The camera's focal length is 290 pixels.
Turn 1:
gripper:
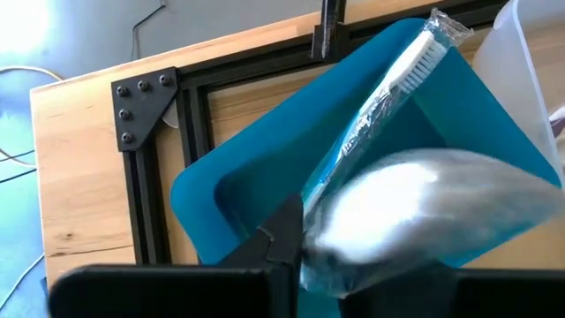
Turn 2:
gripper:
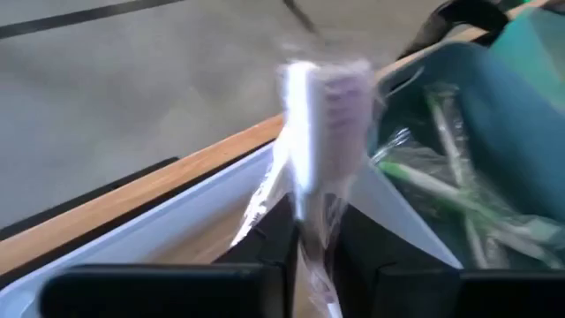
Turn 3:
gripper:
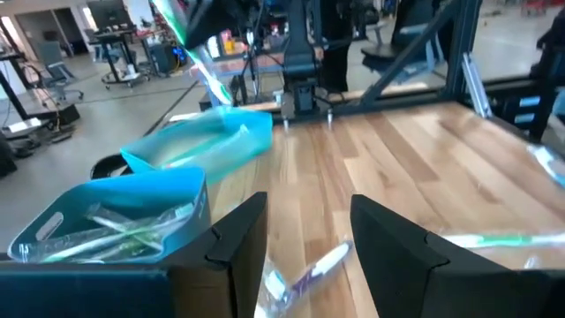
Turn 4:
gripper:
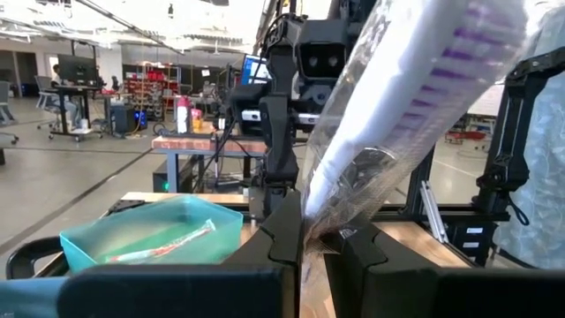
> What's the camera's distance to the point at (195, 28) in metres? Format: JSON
{"value_m": 5.020}
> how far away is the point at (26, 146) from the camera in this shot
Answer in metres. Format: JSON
{"value_m": 4.577}
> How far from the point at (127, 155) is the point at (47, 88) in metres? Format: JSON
{"value_m": 1.849}
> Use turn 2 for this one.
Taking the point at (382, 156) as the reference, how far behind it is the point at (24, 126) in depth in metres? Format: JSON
{"value_m": 0.895}
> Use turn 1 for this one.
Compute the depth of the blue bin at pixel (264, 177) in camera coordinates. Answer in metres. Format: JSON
{"value_m": 0.223}
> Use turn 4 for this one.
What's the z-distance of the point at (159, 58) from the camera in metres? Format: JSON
{"value_m": 5.207}
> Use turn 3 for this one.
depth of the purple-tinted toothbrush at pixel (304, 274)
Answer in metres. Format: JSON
{"value_m": 0.319}
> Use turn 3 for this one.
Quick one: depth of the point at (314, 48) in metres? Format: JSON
{"value_m": 0.634}
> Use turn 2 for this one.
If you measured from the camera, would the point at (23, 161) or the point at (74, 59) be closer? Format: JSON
{"value": "point at (23, 161)"}
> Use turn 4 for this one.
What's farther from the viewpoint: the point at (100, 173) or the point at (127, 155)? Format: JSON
{"value": "point at (127, 155)"}
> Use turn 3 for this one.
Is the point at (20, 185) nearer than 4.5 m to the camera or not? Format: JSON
{"value": true}
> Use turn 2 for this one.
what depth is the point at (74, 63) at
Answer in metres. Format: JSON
{"value_m": 1.219}
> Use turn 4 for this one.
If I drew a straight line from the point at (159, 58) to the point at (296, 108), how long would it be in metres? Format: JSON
{"value_m": 5.724}
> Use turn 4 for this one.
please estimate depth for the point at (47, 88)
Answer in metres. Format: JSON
{"value_m": 4.763}
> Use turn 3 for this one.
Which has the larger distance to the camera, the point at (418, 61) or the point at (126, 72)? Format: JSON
{"value": "point at (126, 72)"}
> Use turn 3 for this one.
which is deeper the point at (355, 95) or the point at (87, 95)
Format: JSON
{"value": "point at (87, 95)"}
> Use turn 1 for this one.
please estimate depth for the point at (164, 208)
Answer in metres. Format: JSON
{"value_m": 0.240}
